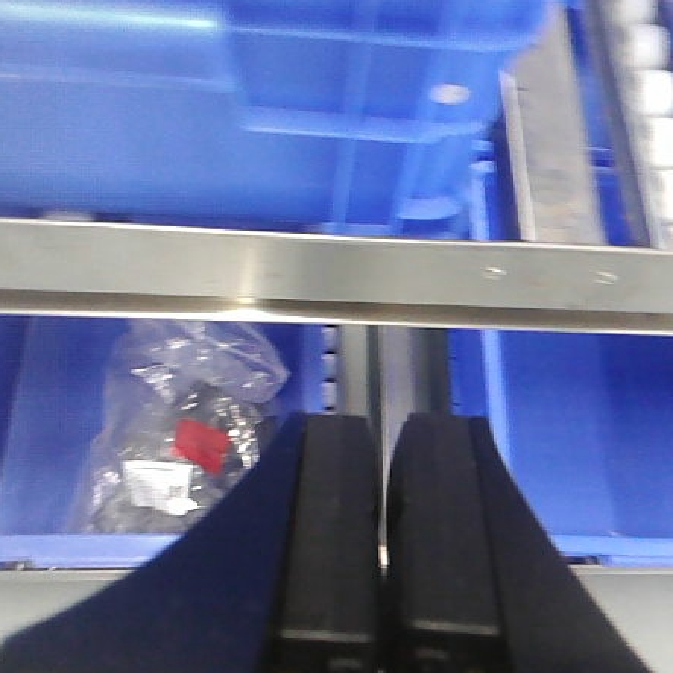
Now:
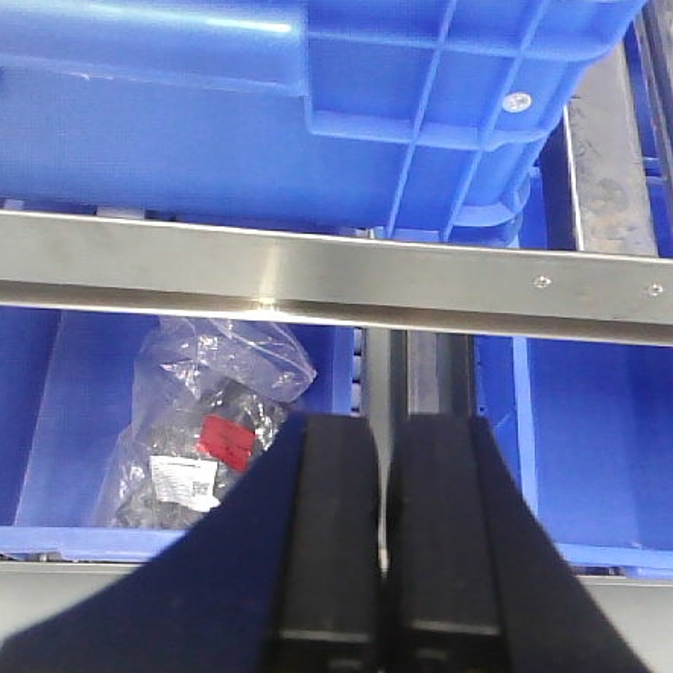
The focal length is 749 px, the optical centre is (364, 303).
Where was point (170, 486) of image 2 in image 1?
[145, 491]
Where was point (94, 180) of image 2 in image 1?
[37, 182]
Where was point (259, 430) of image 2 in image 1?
[232, 432]
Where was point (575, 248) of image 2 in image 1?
[524, 238]
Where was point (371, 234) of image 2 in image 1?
[323, 230]
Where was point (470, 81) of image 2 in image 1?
[401, 73]
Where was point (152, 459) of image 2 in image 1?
[126, 464]
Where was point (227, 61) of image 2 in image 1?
[152, 58]
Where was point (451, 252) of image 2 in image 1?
[402, 246]
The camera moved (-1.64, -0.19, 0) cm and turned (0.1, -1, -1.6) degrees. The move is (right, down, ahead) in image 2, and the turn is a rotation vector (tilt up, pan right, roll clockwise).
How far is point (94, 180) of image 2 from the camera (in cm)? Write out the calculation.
In image 1: (37, 182)
Lens distortion: small
With the camera's turn undone = (37, 182) rotated by (-0.1, 1, 1.6) degrees = (56, 175)
Shift in x = 56 - 94 = -38 px
Pixels from centre = 56 - 364 = -308 px
Depth = (focal length * move right - pixels from centre * move ahead) / shift = (749 * (-1.64) - (-308) * 0) / (-38) = (-1228.36 - 0) / (-38) = -1228.36 / (-38) = 32.3 cm
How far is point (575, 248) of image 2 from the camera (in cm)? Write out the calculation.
In image 1: (524, 238)
Lens distortion: small
With the camera's turn undone = (524, 238) rotated by (-0.1, 1, 1.6) degrees = (539, 244)
Shift in x = 539 - 575 = -36 px
Pixels from centre = 539 - 364 = 175 px
Depth = (focal length * move right - pixels from centre * move ahead) / shift = (749 * (-1.64) - 175 * 0) / (-36) = (-1228.36 - 0) / (-36) = -1228.36 / (-36) = 34.1 cm
